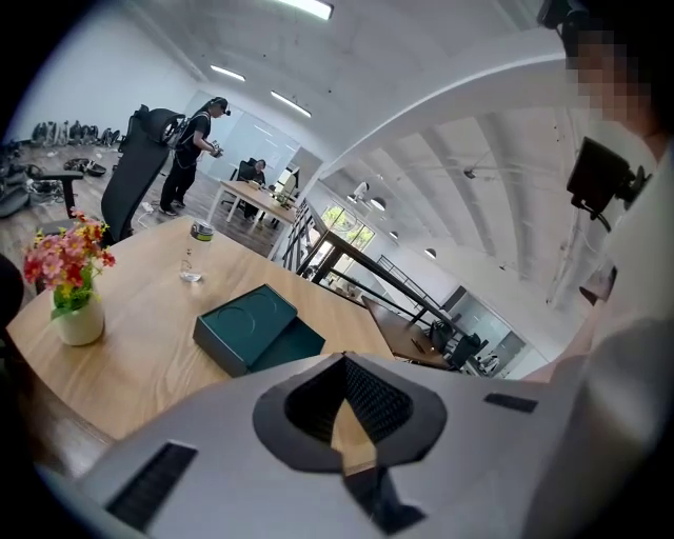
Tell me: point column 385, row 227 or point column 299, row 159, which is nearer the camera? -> Point column 299, row 159
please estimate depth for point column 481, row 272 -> ~4.37 m
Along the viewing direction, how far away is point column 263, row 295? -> ~0.43 m
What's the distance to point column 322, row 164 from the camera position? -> ~4.50 m
